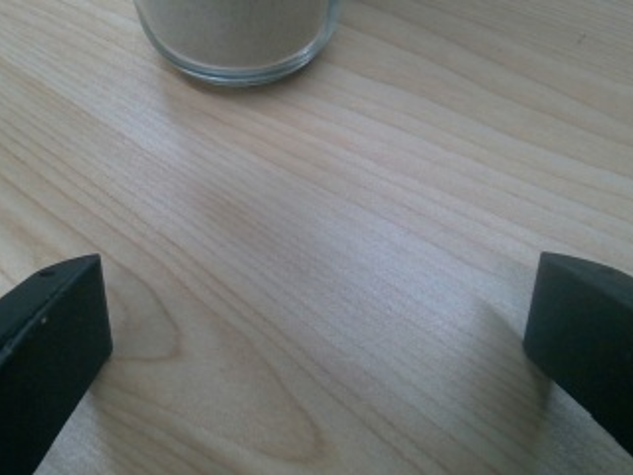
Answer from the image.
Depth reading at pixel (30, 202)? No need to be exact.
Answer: 10 centimetres.
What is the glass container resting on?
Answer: A light wood-grain surface.
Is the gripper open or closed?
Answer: The gripper is open.
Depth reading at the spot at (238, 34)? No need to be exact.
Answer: 11 centimetres.
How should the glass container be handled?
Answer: Grip gently and keep it upright.
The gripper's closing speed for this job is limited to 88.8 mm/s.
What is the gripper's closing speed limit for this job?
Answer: The closing speed limit is 88.8 mm/s.
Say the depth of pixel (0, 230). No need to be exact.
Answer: 9 centimetres.
